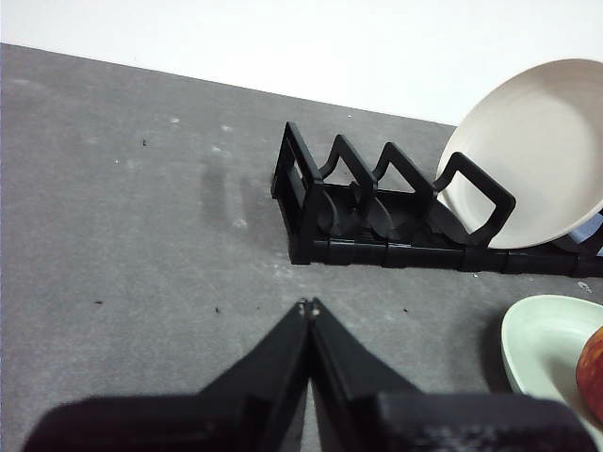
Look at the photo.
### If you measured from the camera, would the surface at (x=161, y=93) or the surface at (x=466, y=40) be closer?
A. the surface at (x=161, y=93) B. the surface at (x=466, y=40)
A

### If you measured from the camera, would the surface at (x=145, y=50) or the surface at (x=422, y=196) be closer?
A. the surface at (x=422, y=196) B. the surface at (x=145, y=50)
A

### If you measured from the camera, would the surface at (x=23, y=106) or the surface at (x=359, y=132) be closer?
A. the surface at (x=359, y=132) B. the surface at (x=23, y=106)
B

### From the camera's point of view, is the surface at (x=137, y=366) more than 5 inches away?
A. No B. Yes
B

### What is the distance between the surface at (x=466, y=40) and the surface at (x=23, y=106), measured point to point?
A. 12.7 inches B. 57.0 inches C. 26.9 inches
C

